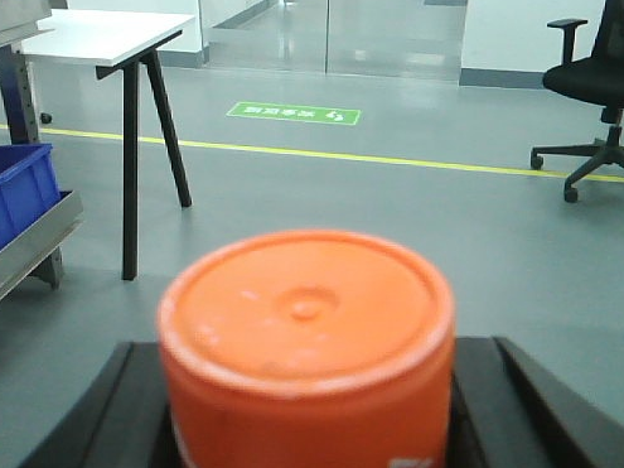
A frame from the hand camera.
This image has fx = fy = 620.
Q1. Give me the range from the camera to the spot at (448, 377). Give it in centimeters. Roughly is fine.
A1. Close to 10cm.

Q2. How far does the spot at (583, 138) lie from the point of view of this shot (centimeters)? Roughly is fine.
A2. Roughly 323cm.

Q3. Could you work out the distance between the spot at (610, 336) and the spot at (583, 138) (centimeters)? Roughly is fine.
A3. About 172cm, straight-line.

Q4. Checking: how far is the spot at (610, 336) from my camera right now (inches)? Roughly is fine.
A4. The depth is 71in.

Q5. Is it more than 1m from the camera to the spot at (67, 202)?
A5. yes

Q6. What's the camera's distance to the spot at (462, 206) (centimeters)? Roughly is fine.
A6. About 255cm from the camera.

